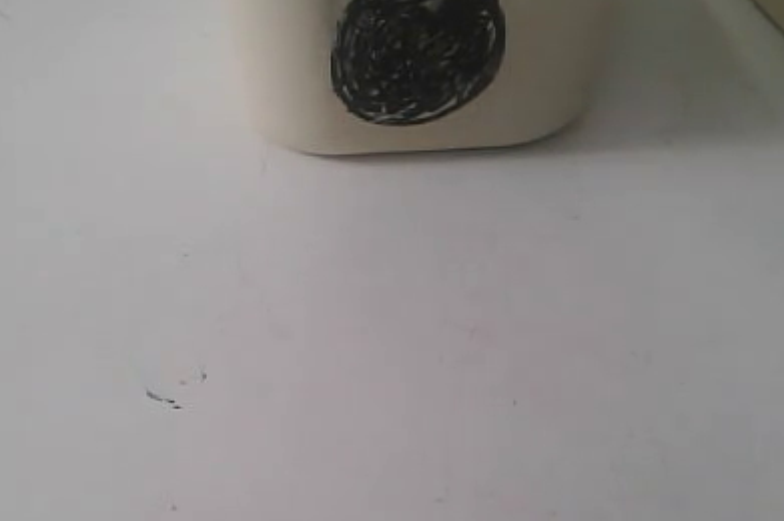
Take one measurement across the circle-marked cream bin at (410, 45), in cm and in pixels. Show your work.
Actual size: about 15.1 cm
Opposite edges: (235, 44), (604, 44)
Size in pixels = 604 - 235 = 369 px
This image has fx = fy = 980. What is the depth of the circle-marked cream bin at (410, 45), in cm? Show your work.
Distance from the camera = focal length * actual size / size in pixels = 980 * 15.1 / 369 = 40.1 cm
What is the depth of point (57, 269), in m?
0.379
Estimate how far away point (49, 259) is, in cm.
38.3
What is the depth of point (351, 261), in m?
0.375
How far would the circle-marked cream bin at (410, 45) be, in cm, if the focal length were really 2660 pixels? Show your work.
Distance from the camera = focal length * actual size / size in pixels = 2660 * 15.1 / 369 = 108.9 cm
